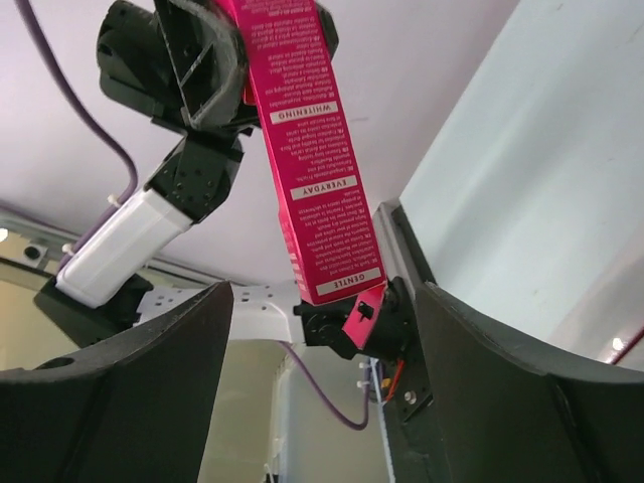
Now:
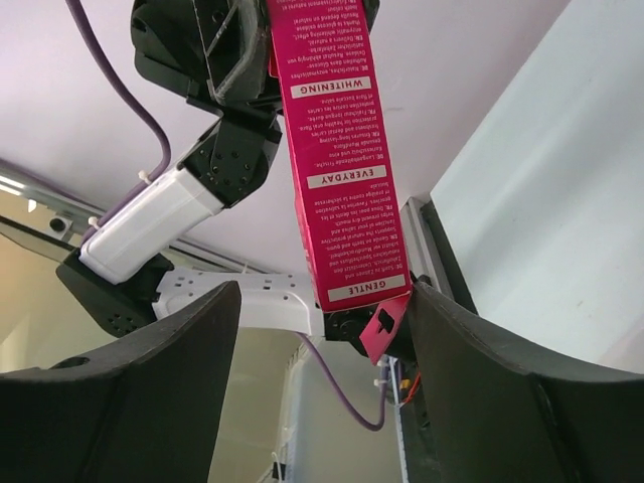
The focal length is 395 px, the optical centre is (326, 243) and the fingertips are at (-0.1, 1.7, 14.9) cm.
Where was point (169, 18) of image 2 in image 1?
[135, 44]
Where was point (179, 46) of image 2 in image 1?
[145, 70]
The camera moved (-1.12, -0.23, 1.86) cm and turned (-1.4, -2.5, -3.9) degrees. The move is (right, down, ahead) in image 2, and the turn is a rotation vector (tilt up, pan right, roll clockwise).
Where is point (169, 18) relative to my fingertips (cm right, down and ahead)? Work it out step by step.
Match in image 1: (135, 44)
Lens distortion: small
Corrected for the turn = (135, 44) rotated by (1.4, 2.5, 3.9) degrees = (168, 24)
Shift in y = 24 - 18 = 6 px, too small to triangulate
Estimated depth: about 26.1 cm
Right of the camera: about -10.5 cm
Down from the camera: about -15.1 cm
Offset = (right, down, depth) - fingertips = (-10.5, -15.1, 26.1) - (-0.1, 1.7, 14.9) = (-10.4, -16.8, 11.2) cm
Between the fingers? no
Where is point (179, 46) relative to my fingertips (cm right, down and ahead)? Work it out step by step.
Match in image 1: (145, 70)
Lens distortion: small
Corrected for the turn = (145, 70) rotated by (1.4, 2.5, 3.9) degrees = (176, 50)
Shift in y = 50 - 46 = 4 px, too small to triangulate
Estimated depth: about 27.0 cm
Right of the camera: about -10.2 cm
Down from the camera: about -13.7 cm
Offset = (right, down, depth) - fingertips = (-10.2, -13.7, 27.0) - (-0.1, 1.7, 14.9) = (-10.1, -15.4, 12.1) cm
Between the fingers? no
